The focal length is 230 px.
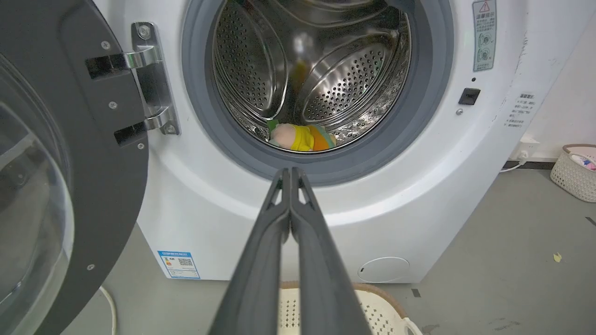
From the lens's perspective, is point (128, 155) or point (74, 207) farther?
point (128, 155)

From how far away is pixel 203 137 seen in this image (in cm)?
33.7

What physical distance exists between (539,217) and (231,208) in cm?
105.4

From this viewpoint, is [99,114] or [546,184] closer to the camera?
[99,114]

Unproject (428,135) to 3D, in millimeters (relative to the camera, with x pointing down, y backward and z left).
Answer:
(-40, -335, -199)

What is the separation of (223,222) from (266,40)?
19.08 inches

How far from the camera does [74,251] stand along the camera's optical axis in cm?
23.4

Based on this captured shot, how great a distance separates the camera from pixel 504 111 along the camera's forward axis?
0.952 feet

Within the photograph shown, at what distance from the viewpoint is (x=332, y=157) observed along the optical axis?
0.418m

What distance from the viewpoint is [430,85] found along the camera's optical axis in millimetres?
290

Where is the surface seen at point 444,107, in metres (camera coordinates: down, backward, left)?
(-0.076, -0.309, -0.208)

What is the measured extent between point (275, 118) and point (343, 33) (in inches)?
11.99

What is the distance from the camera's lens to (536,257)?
63.7cm

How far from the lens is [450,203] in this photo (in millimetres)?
384

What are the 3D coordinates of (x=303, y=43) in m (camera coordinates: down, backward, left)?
(-0.322, -0.614, -0.025)

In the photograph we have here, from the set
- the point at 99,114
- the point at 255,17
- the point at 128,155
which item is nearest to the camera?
the point at 99,114

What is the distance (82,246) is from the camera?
243 millimetres

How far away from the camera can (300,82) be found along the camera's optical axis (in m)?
0.674

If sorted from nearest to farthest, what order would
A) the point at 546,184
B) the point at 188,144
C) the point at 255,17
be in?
1. the point at 188,144
2. the point at 255,17
3. the point at 546,184

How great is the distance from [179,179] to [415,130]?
0.364 m

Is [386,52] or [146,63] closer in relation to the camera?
[146,63]

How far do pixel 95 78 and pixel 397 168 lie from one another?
1.322ft

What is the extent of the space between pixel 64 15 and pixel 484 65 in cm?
44.3
